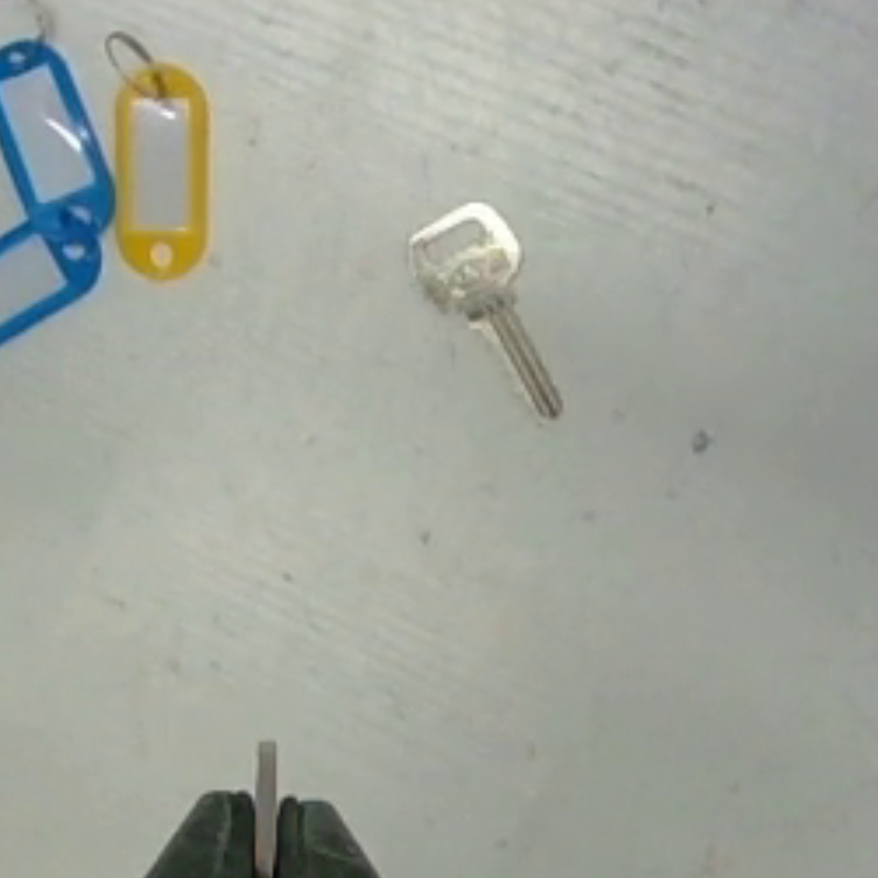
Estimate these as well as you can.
Q: Mirror the photo across its vertical centre line. From the yellow tag near column 162, row 127, which way is the small key near column 463, row 257 now, right or left?
A: left
Q: If someone blew on the yellow tag near column 162, row 127 from the side facing the middle of the photo, which way would it drift in the image, right or left?
A: left
Q: If a robot told to pick up whichever of the blue tag near column 54, row 152 or the small key near column 463, row 257 is on the right grabbed the wrong one, which did it grab?
A: the blue tag
